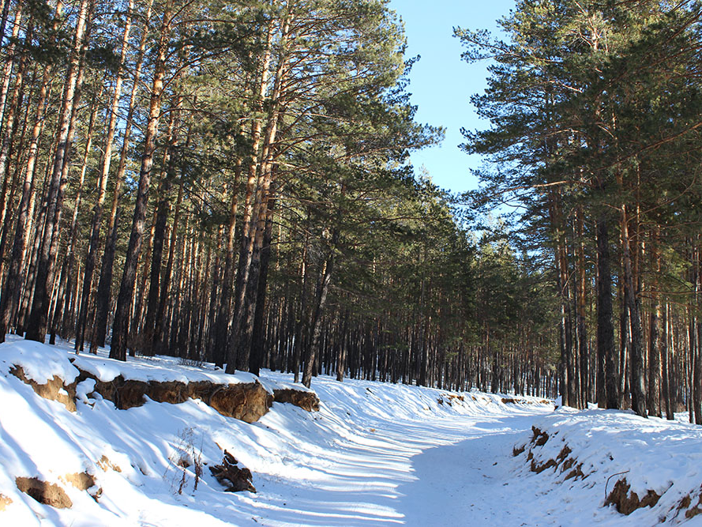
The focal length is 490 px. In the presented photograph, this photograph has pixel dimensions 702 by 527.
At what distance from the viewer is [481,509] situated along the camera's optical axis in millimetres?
7521

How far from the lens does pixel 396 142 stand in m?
14.3

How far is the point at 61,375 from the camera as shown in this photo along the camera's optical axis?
6756 mm

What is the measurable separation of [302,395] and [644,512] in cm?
989

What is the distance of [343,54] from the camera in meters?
14.1

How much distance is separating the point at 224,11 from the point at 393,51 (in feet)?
15.9

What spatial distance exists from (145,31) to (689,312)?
1635 centimetres

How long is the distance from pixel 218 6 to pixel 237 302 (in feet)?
25.3

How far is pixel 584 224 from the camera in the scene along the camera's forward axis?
2044cm

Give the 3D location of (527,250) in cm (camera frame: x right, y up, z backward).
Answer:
(727, 55, -2034)

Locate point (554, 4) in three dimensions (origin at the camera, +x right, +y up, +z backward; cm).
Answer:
(655, 832, -1584)

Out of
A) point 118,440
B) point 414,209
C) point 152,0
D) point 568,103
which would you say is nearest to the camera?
point 118,440

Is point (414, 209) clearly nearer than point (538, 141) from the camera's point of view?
No

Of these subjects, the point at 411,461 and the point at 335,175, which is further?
the point at 335,175

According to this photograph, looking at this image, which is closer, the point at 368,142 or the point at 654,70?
the point at 654,70

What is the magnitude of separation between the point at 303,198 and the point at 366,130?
278 cm

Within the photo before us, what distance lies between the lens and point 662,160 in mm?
10661

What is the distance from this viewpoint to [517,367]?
57701 mm

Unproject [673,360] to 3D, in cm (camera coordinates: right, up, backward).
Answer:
(2061, -621, -3147)

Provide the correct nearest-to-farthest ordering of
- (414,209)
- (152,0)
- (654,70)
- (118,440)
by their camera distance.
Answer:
(118,440) → (654,70) → (152,0) → (414,209)

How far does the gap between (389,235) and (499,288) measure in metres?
14.8

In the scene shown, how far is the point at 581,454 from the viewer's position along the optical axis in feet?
27.2

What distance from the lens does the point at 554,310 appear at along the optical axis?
24.4m
